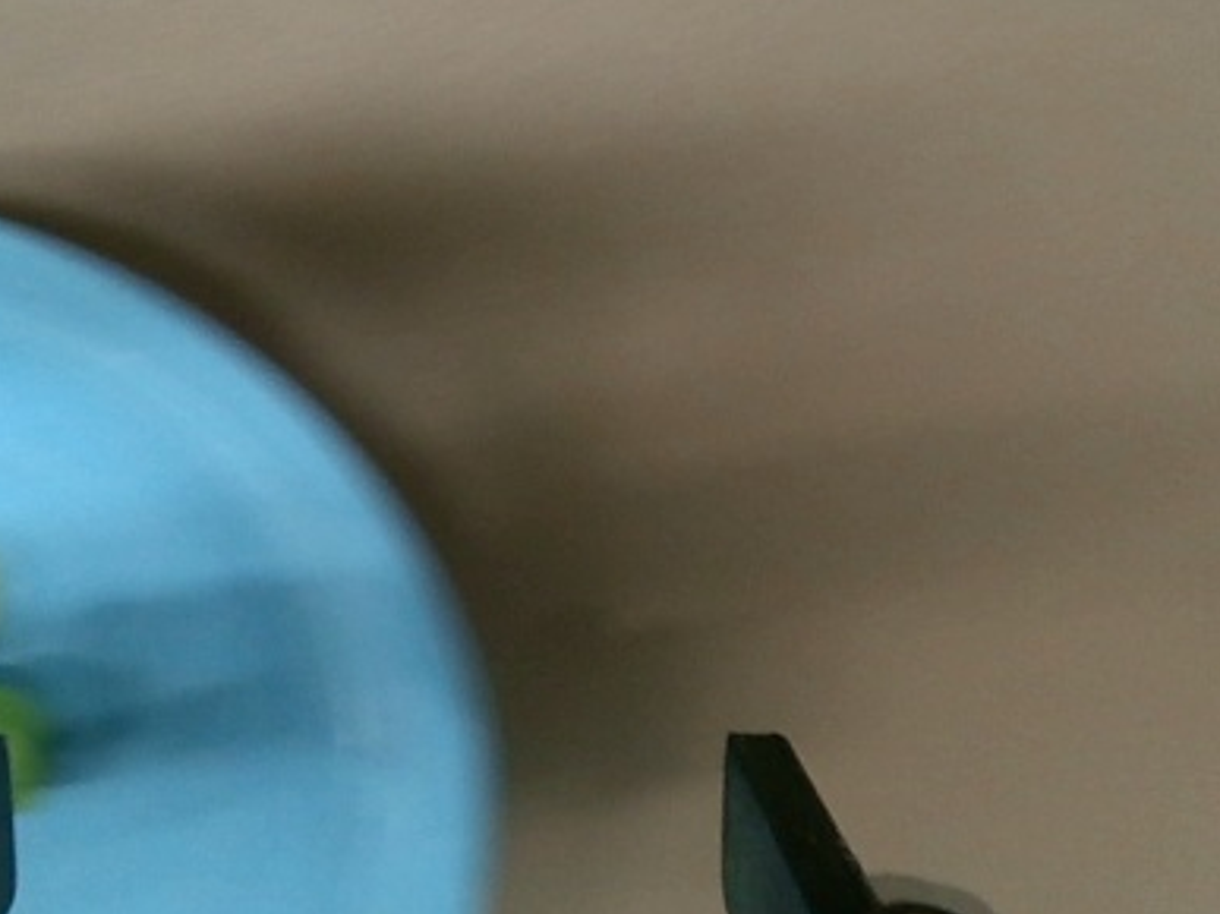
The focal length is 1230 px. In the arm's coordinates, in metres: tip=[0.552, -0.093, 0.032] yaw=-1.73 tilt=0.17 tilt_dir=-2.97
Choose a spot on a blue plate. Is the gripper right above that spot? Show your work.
Blue plate: at (376, 606)
Going straight down, the gripper lands at: (371, 661)
Offset right in the image ≈ 0.002 m
Offset up in the image ≈ 0.009 m
Image right, in the arm's axes = (cos(yaw), sin(yaw)) = (cos(-1.73), sin(-1.73)) = (-0.159, -0.987)
Image up, in the arm's axes = (-sin(yaw), cos(yaw)) = (0.987, -0.159)
Move = offset right × image right + offset up × image up = 0.002 × (-0.159, -0.987) + 0.009 × (0.987, -0.159) = (0.009, -0.003) m
Target = tip + move = (0.552, -0.093) + (0.009, -0.003) = (0.561, -0.096) m
Distance to move = √(0.009² + (-0.003)²) = 0.009 m
Lined up (within 0.02 m)? 0.009 < 0.02, so yes
